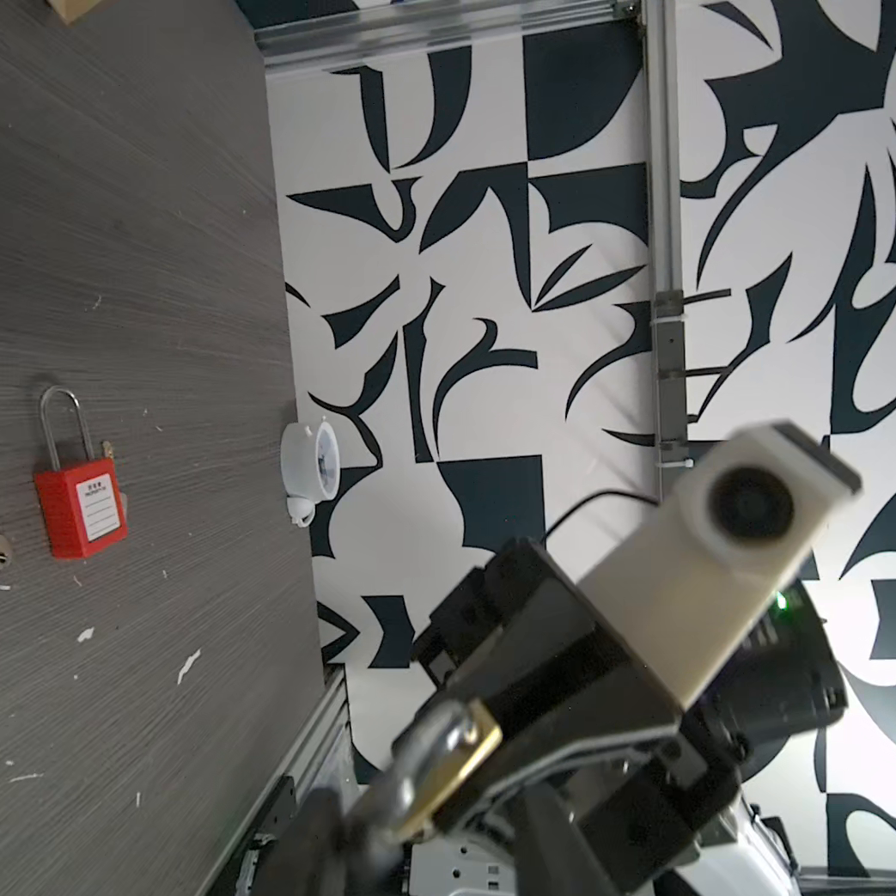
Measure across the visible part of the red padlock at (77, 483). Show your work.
True size ≈ 9.3 cm
Edges: (52, 385), (95, 554)
Apparent size = √((95 - 52)² + (554 - 385)²) = 174 px
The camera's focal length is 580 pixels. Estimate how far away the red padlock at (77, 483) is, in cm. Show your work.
Distance = focal length × true size / apparent size = 580 × 9.3 / 174 = 31.0 cm
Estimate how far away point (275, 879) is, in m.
0.074
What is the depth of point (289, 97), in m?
0.712
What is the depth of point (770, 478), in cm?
15.4
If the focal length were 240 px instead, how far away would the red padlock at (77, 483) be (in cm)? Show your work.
Distance = focal length × true size / apparent size = 240 × 9.3 / 174 = 12.8 cm
